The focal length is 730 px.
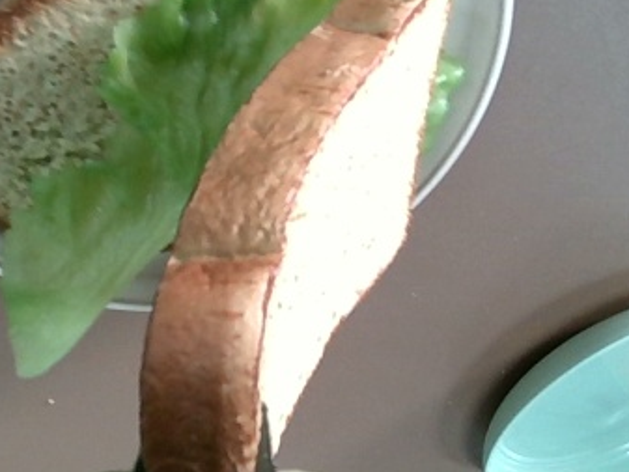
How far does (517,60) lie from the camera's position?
0.280 metres

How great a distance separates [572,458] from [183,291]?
48.0 cm

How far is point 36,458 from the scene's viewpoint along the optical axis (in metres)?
0.356

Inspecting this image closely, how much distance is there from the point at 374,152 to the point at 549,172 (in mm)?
195

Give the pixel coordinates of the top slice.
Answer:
(299, 236)

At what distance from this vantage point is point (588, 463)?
1.738ft

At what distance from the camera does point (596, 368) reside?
45.4 cm

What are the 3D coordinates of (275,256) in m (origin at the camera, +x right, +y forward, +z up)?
(-0.006, 0.110, -0.003)

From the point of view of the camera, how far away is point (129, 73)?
182 millimetres

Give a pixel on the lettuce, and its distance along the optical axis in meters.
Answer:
[155, 114], 0.182 meters

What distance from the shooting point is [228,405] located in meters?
0.111

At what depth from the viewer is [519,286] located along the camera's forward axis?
0.382 metres

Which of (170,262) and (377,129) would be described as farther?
(377,129)

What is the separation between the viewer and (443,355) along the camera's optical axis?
40.5cm

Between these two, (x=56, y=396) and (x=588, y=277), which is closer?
(x=56, y=396)

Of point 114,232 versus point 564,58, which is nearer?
point 114,232

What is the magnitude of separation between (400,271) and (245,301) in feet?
0.792

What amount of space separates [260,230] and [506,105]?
0.209 meters

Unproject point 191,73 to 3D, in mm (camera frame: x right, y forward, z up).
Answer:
(-31, 176, 40)
